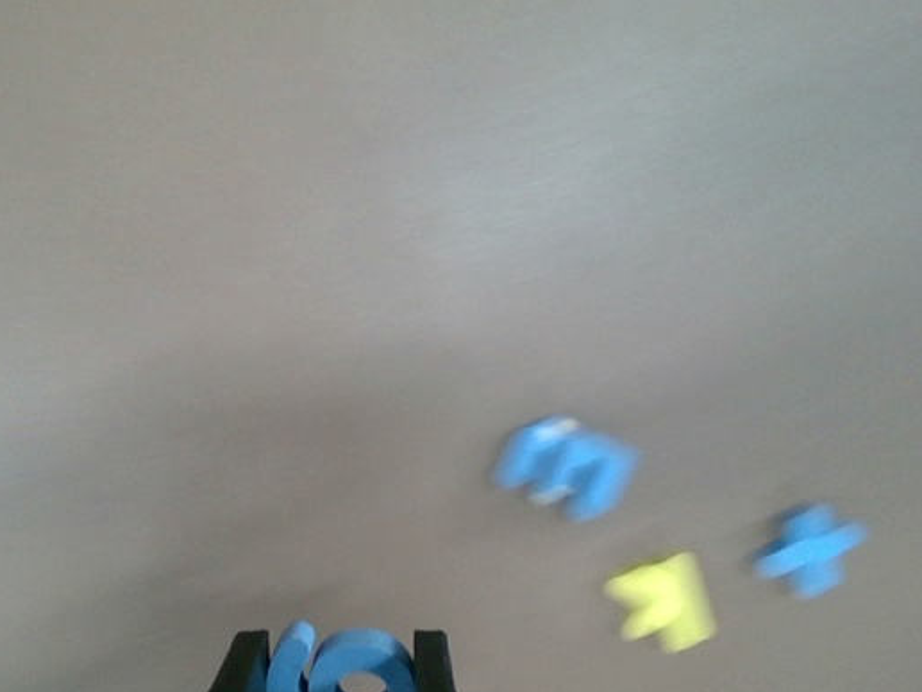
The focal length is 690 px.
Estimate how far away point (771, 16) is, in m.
0.215
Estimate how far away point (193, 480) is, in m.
0.236
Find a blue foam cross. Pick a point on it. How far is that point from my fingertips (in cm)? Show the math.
Where the fingertips would meet: pixel (339, 667), depth ≈ 16.4 cm
Blue foam cross: pixel (812, 546), depth ≈ 23.4 cm
Forward = object depth - fingertip depth = 23.4 - 16.4 = 7.0 cm
Right of the fingertips ≈ 15.7 cm
Down from the fingertips ≈ -1.5 cm
Straight-line distance = sqrt(forward^2 + right^2 + down^2) = sqrt(7.0^2 + 15.7^2 + (-1.5)^2) = 17.3 cm
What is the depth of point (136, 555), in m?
0.240
